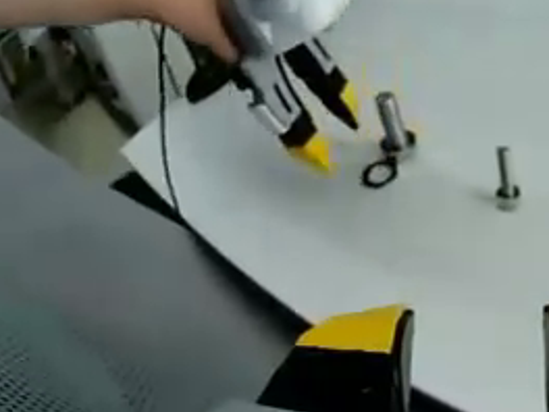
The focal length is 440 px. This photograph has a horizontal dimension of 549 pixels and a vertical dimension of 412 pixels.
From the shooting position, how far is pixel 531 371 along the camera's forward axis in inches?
8.96

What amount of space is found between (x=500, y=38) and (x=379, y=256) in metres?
0.348

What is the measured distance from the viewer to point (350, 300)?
0.329 meters

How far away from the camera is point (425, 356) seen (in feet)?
0.891

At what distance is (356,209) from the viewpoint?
1.267 ft

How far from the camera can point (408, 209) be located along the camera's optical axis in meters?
0.360

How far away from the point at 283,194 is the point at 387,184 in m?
0.108

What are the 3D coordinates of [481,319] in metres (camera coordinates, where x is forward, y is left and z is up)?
(0.268, -0.131, -0.081)

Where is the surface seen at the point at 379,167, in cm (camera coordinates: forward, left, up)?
(40.8, -10.0, 3.7)

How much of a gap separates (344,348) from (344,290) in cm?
24.7

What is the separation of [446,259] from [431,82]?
0.247m

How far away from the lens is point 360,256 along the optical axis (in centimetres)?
35.0

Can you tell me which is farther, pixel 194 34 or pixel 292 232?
pixel 292 232

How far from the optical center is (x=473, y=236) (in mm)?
312

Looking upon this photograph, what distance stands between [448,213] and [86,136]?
3084mm

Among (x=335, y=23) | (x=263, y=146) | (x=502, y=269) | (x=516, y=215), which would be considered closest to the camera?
(x=502, y=269)

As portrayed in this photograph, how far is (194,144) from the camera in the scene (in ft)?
1.929

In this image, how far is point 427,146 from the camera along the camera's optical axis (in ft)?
1.307

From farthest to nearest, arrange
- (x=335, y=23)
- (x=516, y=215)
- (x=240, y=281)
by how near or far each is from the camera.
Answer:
(x=335, y=23), (x=240, y=281), (x=516, y=215)

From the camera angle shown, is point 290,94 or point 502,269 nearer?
point 502,269

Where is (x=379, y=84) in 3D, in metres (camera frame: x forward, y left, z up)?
(0.507, -0.125, 0.147)

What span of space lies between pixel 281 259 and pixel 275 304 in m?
0.042

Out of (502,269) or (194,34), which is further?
(194,34)
